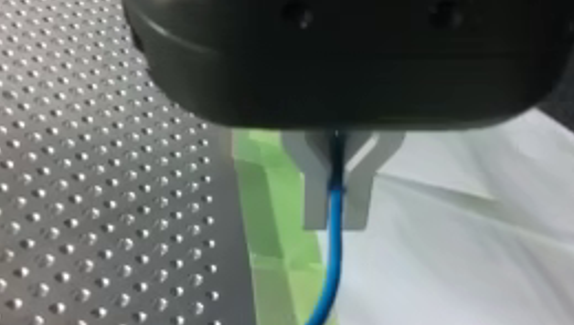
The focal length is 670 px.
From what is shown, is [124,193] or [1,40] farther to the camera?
[1,40]

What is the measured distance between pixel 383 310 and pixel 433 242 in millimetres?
98

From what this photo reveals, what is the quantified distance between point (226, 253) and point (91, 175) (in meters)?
0.10

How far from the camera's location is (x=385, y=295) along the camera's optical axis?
424 mm

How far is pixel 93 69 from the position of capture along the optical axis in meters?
0.50

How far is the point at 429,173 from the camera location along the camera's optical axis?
56.7 centimetres

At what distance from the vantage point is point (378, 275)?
436 mm

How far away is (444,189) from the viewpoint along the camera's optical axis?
0.56m

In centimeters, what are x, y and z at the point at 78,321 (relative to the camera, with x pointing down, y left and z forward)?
(7.9, 10.3, 33.1)

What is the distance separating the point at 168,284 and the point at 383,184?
21.7cm

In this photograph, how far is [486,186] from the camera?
590 mm

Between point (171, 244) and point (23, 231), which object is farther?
point (171, 244)

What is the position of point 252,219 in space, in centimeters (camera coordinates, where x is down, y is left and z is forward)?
(3.7, 2.2, 43.3)

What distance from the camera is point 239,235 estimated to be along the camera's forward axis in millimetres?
417

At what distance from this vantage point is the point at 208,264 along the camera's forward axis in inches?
15.34

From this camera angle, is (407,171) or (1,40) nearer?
(1,40)

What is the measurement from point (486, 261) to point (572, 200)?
0.18 m

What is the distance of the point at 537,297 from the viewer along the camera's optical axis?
48.9 cm

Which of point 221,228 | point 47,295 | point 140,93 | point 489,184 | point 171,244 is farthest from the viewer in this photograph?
point 489,184

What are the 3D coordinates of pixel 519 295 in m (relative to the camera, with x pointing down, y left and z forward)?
(0.095, -0.167, 0.481)

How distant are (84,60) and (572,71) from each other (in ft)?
1.71

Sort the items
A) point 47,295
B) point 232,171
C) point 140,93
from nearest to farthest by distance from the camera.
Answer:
point 47,295, point 232,171, point 140,93

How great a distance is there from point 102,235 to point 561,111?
572mm
